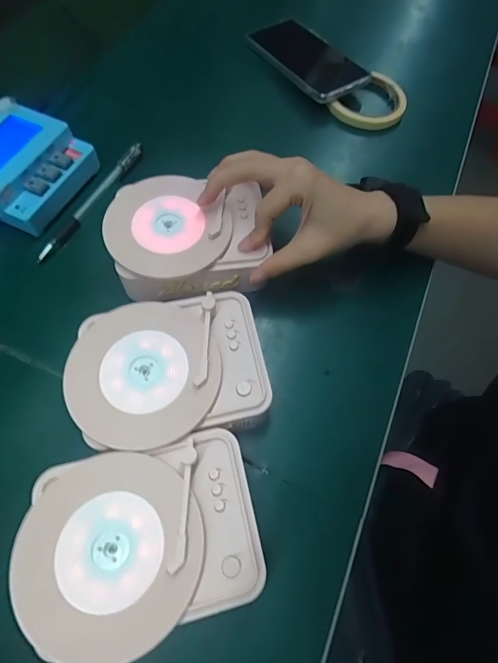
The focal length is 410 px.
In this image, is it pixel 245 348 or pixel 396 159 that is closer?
pixel 245 348

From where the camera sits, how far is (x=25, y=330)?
340 mm

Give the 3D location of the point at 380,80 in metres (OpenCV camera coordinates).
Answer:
(0.161, -0.307, 0.473)

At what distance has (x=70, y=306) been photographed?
348 millimetres

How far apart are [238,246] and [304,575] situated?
0.786ft

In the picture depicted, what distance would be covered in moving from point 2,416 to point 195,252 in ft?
0.623

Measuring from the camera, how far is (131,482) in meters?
0.271

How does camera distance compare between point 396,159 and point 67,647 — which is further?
point 396,159

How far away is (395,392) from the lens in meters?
0.338

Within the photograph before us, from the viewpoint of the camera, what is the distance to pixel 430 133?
1.225 m

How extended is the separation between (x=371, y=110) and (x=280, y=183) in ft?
0.883

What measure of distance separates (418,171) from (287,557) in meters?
1.437

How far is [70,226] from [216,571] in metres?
0.307

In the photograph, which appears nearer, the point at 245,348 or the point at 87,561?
the point at 87,561

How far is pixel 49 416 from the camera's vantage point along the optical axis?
0.315 m

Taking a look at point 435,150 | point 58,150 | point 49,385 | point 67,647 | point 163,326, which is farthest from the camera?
point 435,150

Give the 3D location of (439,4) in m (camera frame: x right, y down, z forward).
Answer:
(0.399, -0.684, 0.799)

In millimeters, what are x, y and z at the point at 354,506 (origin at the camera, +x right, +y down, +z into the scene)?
(76, 124, 296)

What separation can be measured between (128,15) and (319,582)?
3.214 ft

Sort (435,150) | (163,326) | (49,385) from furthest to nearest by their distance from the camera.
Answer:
(435,150) > (49,385) > (163,326)

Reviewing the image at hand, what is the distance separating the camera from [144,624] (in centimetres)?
22.4

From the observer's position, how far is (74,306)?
0.348m

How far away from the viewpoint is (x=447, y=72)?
1.022 m
